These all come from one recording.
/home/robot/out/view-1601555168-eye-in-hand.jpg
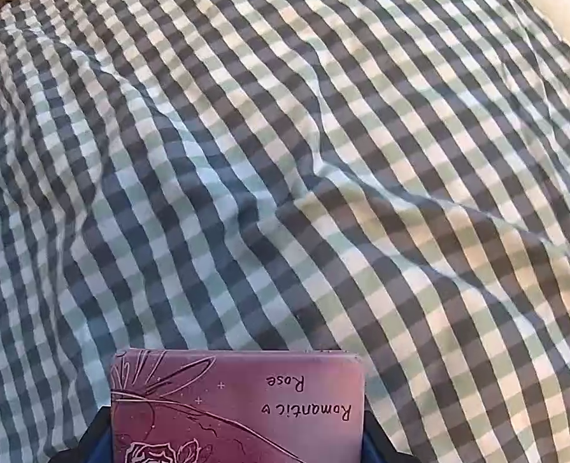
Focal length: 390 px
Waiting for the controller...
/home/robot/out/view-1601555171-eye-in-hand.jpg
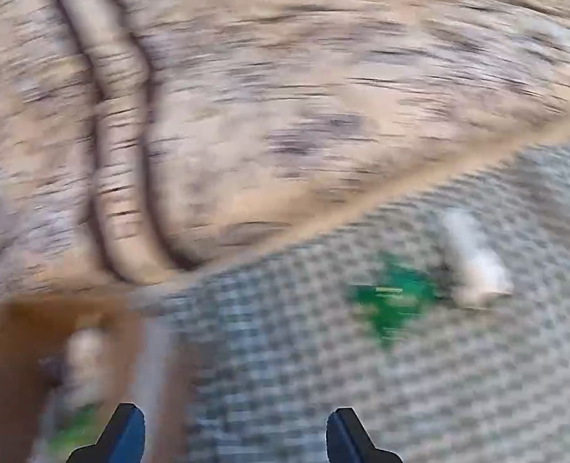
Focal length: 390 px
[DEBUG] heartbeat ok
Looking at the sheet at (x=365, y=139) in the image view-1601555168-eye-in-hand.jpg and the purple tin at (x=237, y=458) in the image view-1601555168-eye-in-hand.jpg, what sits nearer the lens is the purple tin.
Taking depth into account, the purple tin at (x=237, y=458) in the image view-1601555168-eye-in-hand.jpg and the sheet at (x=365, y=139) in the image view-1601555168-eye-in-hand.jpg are one hundred forty-five millimetres apart.
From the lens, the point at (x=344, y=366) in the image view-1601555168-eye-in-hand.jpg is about one hundred millimetres away.
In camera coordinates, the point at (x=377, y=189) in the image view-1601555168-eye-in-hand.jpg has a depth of one hundred seventy millimetres.
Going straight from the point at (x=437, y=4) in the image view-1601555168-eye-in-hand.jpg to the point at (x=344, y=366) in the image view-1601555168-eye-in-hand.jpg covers two hundred sixteen millimetres.
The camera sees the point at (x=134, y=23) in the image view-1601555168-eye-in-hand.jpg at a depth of two hundred twenty millimetres.
